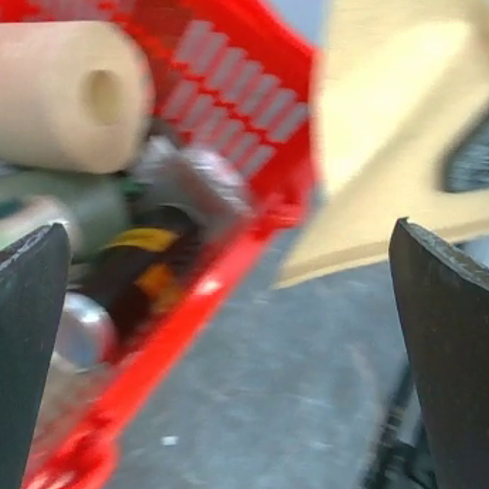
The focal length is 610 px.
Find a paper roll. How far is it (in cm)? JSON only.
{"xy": [48, 84], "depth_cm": 40.0}
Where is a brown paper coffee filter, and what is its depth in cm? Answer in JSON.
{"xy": [416, 65], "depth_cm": 18.6}
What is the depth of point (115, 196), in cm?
50.2
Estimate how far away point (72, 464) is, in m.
0.211
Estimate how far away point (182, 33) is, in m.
0.462
